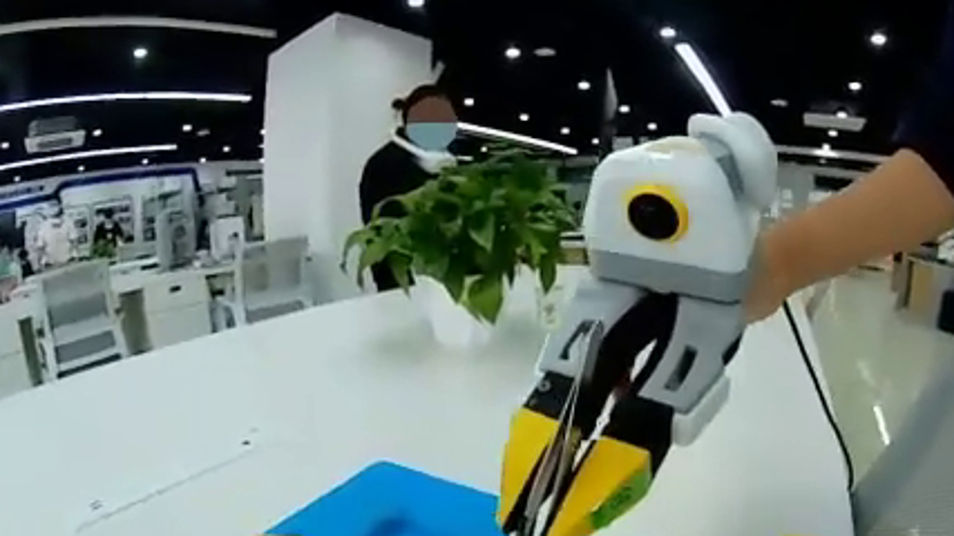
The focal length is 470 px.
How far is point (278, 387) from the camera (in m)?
0.619
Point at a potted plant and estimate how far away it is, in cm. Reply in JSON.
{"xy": [454, 242], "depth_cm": 72.6}
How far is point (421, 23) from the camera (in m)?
3.241
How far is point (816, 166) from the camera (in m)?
4.975
